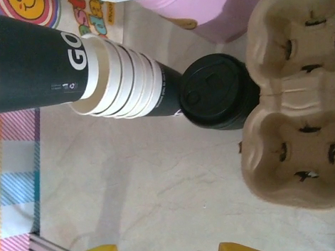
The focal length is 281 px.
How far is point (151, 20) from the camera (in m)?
0.484
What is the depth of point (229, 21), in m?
0.342
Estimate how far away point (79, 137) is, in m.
0.627
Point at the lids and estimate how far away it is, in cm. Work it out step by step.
Location: (217, 90)
Opposite edges: (216, 129), (222, 53)
Apparent span = sqrt((222 - 216)^2 + (129 - 53)^2) = 76 px
Actual span: about 8.6 cm
Depth = focal length * actual span / apparent span = 281 * 8.6 / 76 = 31.8 cm
